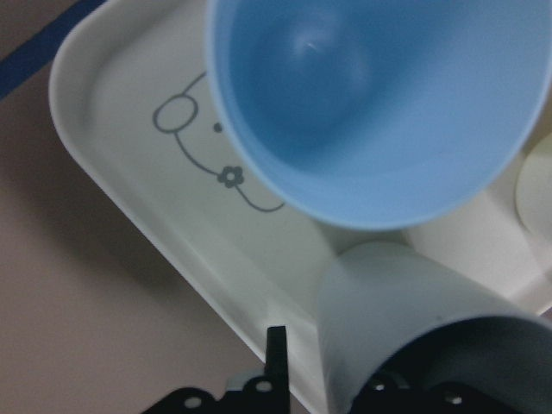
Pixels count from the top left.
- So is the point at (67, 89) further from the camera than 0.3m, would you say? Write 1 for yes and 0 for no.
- 0
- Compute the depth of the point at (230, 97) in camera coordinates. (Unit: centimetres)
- 9.6cm
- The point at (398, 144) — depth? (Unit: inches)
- 4.3in
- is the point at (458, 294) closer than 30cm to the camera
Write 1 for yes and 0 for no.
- 1
